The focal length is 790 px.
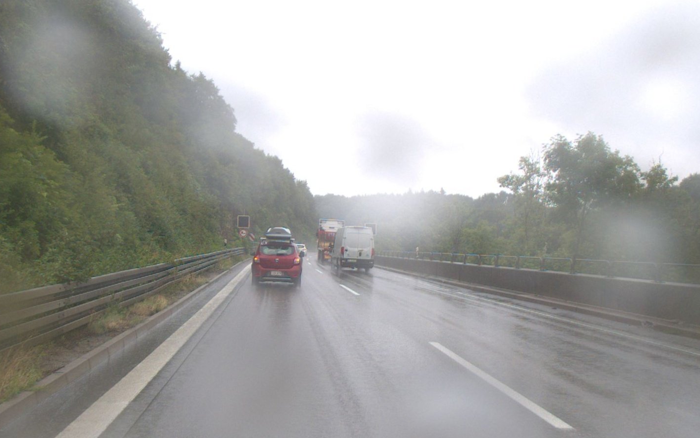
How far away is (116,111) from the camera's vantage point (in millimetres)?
41568

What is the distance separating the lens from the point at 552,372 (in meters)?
9.85

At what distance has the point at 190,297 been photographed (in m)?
19.5

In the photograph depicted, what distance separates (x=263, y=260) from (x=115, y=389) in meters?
18.1

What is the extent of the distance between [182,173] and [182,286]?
92.0 feet

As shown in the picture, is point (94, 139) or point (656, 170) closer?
point (94, 139)

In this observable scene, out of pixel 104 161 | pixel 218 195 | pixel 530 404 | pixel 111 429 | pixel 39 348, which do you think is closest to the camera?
pixel 111 429

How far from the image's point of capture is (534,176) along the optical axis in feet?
189

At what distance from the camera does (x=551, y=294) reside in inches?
936

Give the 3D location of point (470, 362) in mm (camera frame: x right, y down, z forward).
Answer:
(1589, 1808, 10548)

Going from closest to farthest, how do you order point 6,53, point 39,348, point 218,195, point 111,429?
1. point 111,429
2. point 39,348
3. point 6,53
4. point 218,195

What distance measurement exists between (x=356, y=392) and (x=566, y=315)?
37.8ft

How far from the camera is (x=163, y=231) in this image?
109 ft

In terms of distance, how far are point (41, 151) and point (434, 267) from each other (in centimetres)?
2447

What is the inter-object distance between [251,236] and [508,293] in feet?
180

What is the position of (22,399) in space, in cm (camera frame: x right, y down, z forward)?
(-291, 152, 690)

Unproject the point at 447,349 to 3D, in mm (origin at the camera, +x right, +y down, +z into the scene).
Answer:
(1459, 1860, 11895)

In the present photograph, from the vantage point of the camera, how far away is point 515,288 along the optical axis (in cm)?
2668

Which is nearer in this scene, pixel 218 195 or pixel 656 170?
pixel 656 170

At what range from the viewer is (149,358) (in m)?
10.0

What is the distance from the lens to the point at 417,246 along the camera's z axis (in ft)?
152

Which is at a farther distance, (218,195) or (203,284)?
(218,195)

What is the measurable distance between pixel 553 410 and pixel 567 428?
2.52 feet
